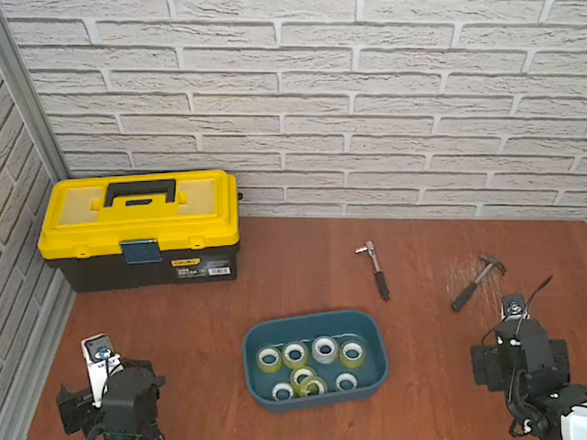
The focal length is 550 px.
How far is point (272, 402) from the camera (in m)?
0.924
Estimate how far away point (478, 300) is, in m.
1.098
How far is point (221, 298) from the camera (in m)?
1.095
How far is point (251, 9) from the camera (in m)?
0.906
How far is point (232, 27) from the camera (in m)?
0.930
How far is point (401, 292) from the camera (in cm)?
111.0
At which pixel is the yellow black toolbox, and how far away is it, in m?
(107, 231), 0.988 m
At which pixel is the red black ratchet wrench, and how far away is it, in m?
(382, 283), 1.110 m
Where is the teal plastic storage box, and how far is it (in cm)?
(296, 362), 97.8 cm
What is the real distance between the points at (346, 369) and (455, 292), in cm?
29.2
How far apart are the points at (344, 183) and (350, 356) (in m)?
0.402
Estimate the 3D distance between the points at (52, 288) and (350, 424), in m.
0.700
